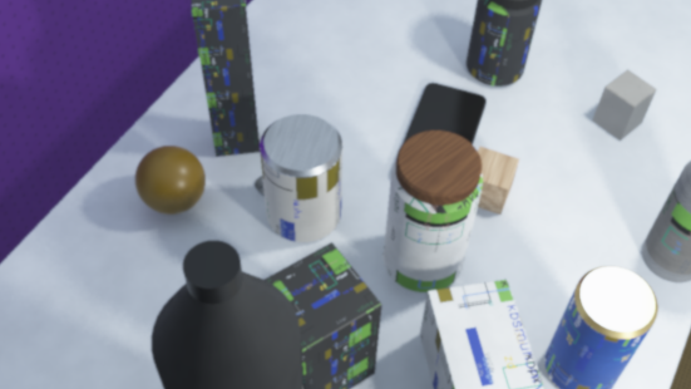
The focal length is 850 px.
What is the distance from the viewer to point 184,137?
911 mm

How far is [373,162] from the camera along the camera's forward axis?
89.5 centimetres

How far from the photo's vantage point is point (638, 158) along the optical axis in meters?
0.906

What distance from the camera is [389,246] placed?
30.49 inches

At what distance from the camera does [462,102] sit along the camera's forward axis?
3.081 ft

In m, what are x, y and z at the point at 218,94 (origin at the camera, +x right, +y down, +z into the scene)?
(-0.120, -0.095, 0.824)

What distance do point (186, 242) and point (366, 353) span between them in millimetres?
229

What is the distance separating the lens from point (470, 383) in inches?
26.05

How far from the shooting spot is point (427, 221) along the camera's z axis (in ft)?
2.311

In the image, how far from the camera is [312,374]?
0.668 meters

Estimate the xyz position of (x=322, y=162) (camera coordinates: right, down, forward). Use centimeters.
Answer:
(-2.0, -2.8, 75.2)

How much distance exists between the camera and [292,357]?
0.501 metres

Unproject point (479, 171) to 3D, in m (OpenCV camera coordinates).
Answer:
(0.110, -0.019, 0.696)
